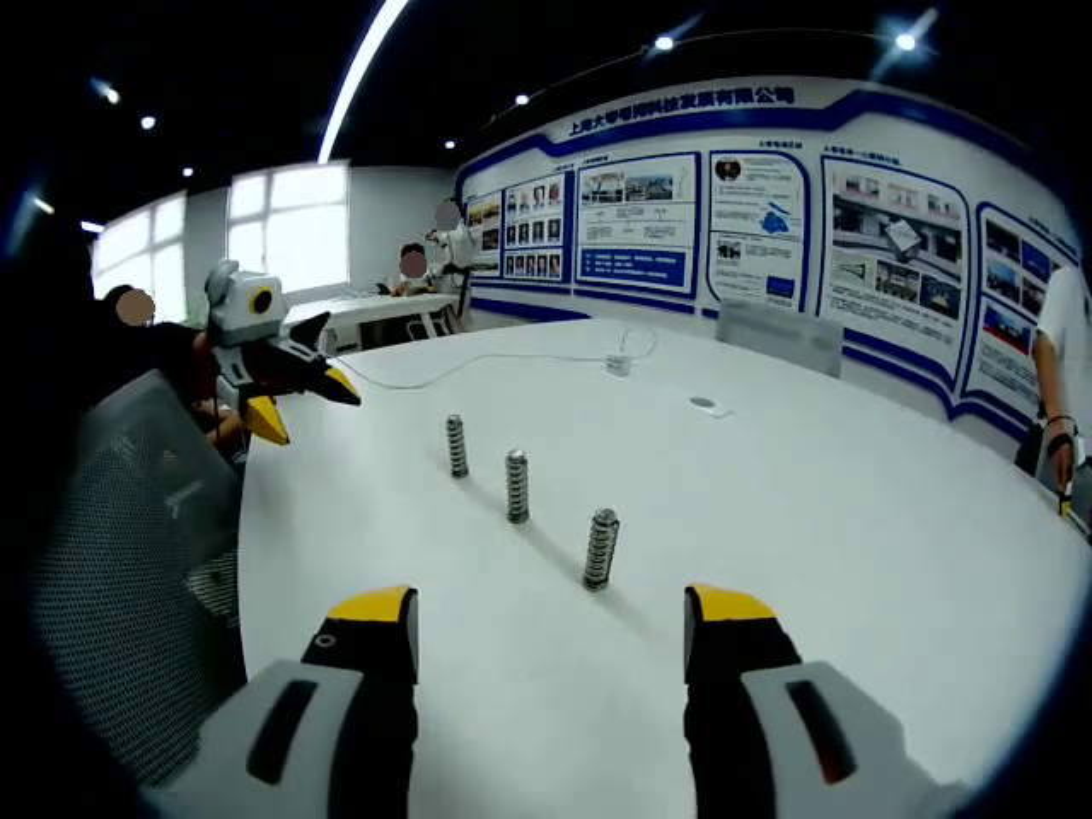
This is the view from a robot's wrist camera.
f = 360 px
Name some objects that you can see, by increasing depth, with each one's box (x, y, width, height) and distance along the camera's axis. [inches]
metal spring: [582, 508, 37, 84], 7.5 in
metal spring: [505, 449, 24, 75], 9.8 in
metal spring: [445, 415, 24, 63], 11.9 in
white power adapter: [606, 353, 25, 24], 23.9 in
gray mesh chair: [717, 300, 126, 77], 34.3 in
white table: [283, 293, 174, 58], 73.1 in

